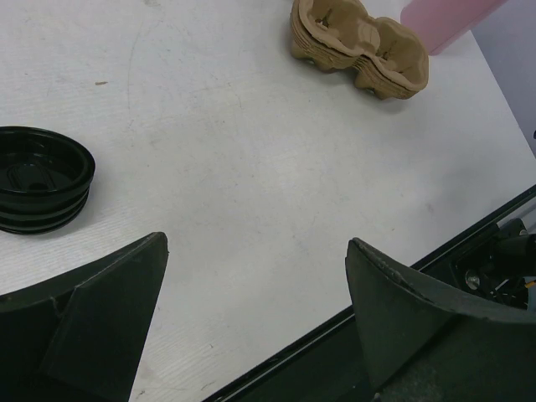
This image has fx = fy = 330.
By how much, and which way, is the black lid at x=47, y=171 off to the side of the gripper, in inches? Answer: For the black lid at x=47, y=171: 7.5 inches to the left.
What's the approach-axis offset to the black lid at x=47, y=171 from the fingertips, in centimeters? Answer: Around 12.2 centimeters forward.
